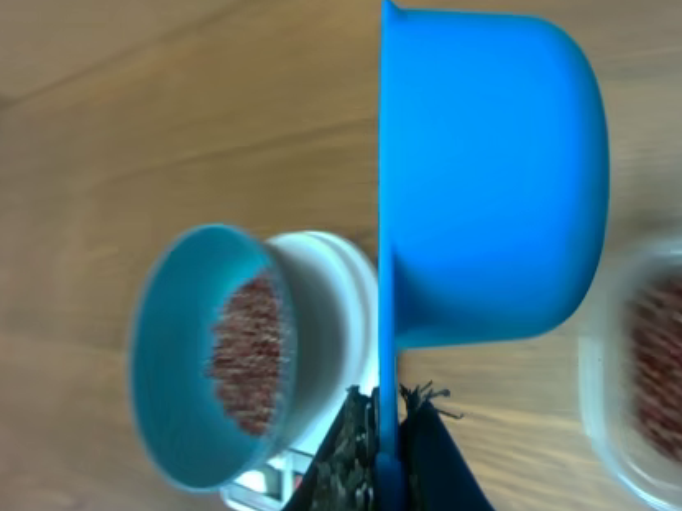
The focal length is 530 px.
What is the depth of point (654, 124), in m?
0.308
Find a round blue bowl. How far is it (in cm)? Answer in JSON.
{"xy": [204, 452], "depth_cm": 36.7}
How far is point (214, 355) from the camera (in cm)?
41.5
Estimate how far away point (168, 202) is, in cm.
57.3
